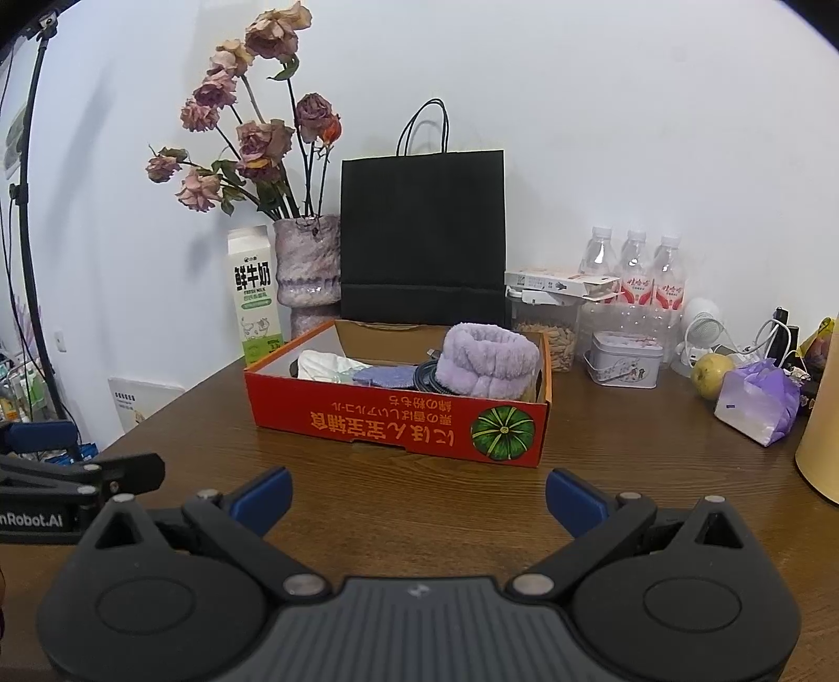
Between the yellow-green fruit and the fluffy purple cloth at (485,361), the one lying at greater depth is the yellow-green fruit.
The physical width of the fluffy purple cloth at (485,361) comes out to nine centimetres.
